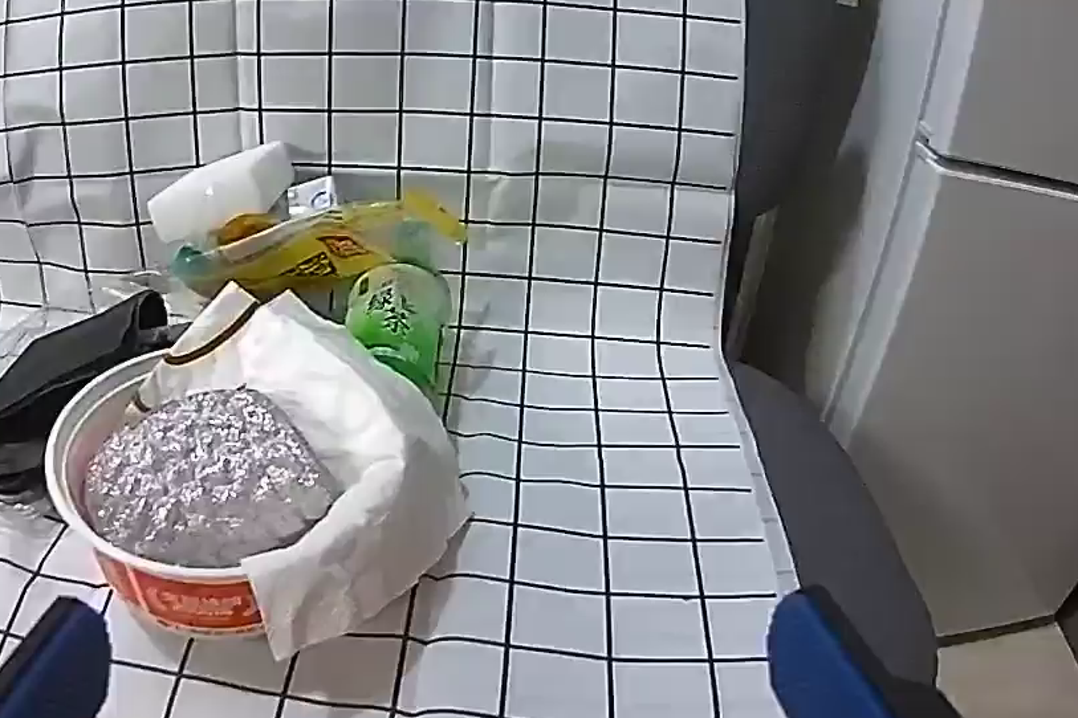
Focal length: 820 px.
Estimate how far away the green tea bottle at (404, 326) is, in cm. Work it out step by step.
True span ~ 5.9 cm
Edge pixels: (345, 315), (444, 334)
Span in pixels = sqrt((444 - 345)**2 + (334 - 315)**2) = 101 px
Distance = focal length * true span / span in pixels = 820 * 5.9 / 101 = 47.9 cm
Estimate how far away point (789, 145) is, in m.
0.52
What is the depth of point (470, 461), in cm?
46.0
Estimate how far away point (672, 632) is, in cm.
35.9
